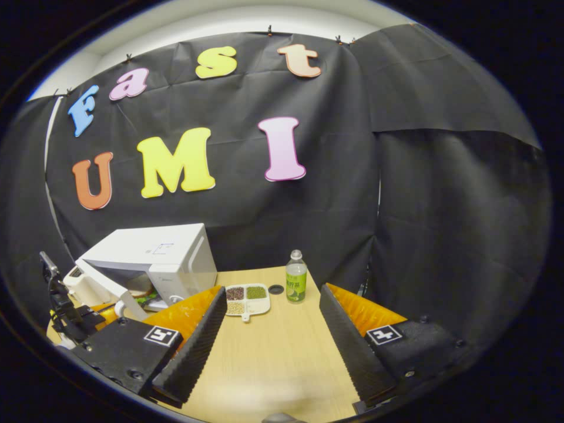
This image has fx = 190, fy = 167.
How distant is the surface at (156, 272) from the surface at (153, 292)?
around 261 millimetres
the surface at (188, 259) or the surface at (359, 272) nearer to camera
the surface at (188, 259)
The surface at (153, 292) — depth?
around 476 millimetres
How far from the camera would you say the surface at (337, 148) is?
around 765 millimetres
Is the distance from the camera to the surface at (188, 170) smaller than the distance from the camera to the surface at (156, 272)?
no
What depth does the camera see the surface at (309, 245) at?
around 865 millimetres
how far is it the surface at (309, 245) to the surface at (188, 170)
around 666 millimetres
